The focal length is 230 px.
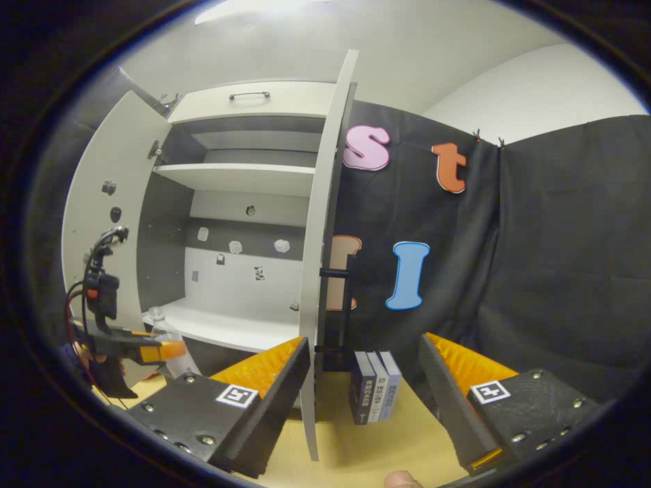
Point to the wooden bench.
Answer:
[376,442]

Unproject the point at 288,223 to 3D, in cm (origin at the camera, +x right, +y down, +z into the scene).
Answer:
(-12.6, -7.9, 75.0)

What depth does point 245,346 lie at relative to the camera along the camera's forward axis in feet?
1.550

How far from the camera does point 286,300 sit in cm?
74.9

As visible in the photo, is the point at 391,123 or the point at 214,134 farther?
the point at 391,123

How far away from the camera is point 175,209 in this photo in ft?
1.973

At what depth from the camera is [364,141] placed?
0.807 m

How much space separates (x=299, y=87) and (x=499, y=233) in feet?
3.215

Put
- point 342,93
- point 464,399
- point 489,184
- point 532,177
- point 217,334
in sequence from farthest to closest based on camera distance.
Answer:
point 489,184 > point 532,177 > point 217,334 > point 342,93 > point 464,399

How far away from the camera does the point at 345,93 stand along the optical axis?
205mm

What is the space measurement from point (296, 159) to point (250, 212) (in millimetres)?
257

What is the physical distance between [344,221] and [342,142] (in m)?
0.389

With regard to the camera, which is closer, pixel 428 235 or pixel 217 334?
pixel 217 334

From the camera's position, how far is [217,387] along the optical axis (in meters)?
0.071

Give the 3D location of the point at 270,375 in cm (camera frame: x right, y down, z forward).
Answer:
(-3.2, 7.6, 9.5)

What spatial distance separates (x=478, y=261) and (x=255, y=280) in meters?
0.898

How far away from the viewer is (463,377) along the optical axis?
0.074 m

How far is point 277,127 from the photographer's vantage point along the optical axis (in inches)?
20.54

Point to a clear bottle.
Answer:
(163, 328)

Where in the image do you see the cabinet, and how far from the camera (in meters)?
(230,229), 0.729 meters
